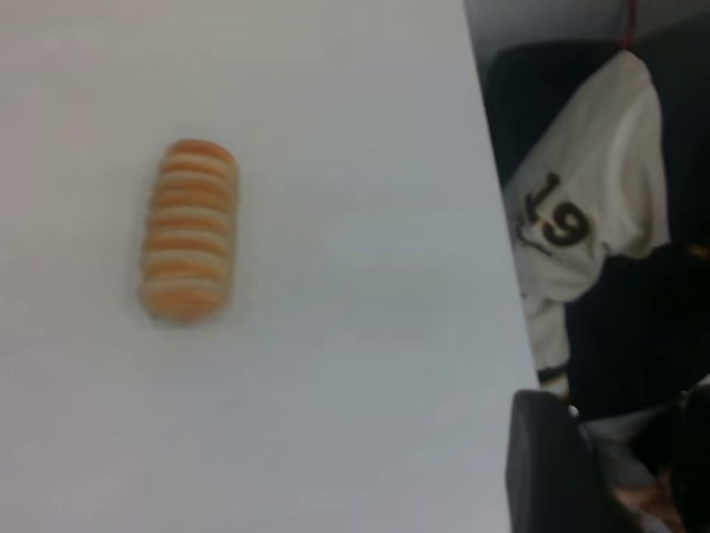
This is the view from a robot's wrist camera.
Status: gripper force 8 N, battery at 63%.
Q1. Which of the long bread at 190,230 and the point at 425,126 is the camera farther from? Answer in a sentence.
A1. Of the long bread at 190,230 and the point at 425,126, the more distant from the viewpoint is the point at 425,126.

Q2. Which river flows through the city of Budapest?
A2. The Danube flows through Budapest.

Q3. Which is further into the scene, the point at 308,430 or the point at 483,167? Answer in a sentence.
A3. Of the two, the point at 308,430 and the point at 483,167, the farther is the point at 483,167.

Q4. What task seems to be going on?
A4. Possibly picking up the item on the table.

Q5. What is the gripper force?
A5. The gripper force is 8 N.

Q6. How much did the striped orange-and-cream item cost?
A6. The photo doesn't show a price, so I can't tell what it cost.

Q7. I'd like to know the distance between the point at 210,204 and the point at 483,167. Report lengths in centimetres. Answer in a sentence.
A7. Measured point to point, the point at 210,204 and the point at 483,167 are 26.1 cm apart.

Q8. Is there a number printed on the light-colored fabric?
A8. Yes, a number is printed on it.

